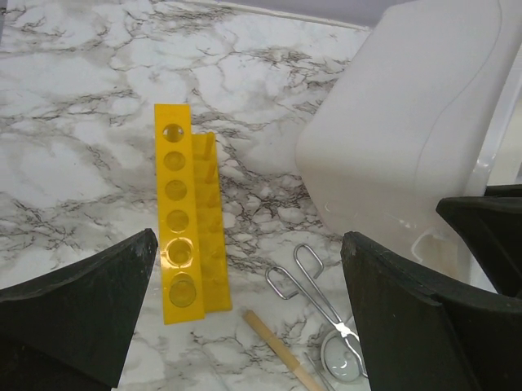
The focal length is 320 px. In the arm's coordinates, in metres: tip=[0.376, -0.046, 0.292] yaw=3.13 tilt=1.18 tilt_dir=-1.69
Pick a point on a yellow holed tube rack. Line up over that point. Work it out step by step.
Yellow holed tube rack: pixel (194, 280)
Where the gripper would land: (205, 274)
Offset right in the image ≈ -0.016 m
Offset up in the image ≈ -0.011 m
Image right, in the arm's axes = (cos(yaw), sin(yaw)) = (cos(3.13), sin(3.13)) = (-1.000, 0.012)
Image up, in the arm's axes = (-sin(yaw), cos(yaw)) = (-0.012, -1.000)
Move = offset right × image right + offset up × image up = -0.016 × (-1.000, 0.012) + (-0.011) × (-0.012, -1.000) = (0.016, 0.011) m
Goal = tip + move = (0.376, -0.046) + (0.016, 0.011) = (0.392, -0.035) m
Length of the move = √(0.016² + 0.011²) = 0.019 m
Already lined up (within 0.02 m)? 0.019 < 0.02, so yes
